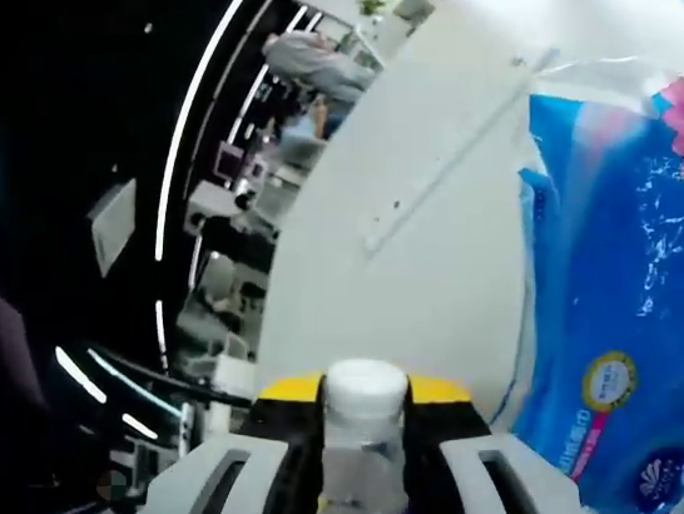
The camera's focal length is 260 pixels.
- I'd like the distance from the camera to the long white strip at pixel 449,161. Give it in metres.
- Looks like 0.217 metres.
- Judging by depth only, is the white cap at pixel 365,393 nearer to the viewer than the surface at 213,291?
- yep
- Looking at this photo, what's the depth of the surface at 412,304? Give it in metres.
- Looks like 0.198 metres.
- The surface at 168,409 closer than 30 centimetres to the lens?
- nope
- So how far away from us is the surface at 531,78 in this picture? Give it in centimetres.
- It's 14.2 centimetres away.
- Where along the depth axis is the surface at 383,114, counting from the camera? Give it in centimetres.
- The camera is 43.3 centimetres from the surface at 383,114.
